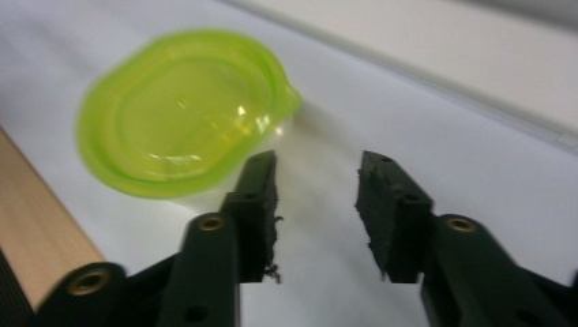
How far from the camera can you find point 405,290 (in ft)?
0.507

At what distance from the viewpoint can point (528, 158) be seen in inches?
7.31

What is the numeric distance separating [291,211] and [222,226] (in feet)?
0.375

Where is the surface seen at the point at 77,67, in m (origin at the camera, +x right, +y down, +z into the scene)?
(-0.206, -0.093, 0.286)

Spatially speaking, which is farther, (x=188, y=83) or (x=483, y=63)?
(x=483, y=63)

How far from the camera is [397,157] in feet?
0.645

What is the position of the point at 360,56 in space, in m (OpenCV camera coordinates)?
(0.060, -0.088, 0.245)

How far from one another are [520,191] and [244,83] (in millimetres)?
175

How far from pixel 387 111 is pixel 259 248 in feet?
0.558

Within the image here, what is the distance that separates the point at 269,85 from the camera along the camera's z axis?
0.160 metres

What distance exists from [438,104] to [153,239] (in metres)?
0.216

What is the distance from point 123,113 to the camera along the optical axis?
163 mm

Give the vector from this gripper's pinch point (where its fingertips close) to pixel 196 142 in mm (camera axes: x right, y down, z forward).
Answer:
(-57, -17, 42)

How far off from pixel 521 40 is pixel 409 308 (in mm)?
217

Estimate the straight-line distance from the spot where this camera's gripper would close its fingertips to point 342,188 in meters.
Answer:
0.082

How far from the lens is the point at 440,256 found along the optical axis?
6.3cm

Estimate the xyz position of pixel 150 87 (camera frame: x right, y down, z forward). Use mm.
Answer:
(-80, -44, 172)

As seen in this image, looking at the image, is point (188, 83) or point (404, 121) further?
point (404, 121)

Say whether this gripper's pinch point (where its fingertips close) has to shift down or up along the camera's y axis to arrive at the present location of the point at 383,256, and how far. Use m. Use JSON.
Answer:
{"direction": "down", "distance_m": 0.019}

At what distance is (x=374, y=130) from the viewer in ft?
0.689

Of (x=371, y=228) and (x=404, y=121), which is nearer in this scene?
(x=371, y=228)

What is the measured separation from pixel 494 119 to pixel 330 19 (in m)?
0.156

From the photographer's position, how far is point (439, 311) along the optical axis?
0.062 metres

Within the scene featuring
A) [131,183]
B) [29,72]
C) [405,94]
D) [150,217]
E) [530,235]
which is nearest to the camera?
[131,183]

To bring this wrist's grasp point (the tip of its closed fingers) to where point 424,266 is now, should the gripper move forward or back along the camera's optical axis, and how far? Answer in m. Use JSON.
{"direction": "back", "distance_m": 0.039}

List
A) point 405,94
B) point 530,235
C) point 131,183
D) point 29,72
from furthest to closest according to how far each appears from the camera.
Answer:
point 29,72
point 405,94
point 530,235
point 131,183

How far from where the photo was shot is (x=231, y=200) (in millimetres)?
79
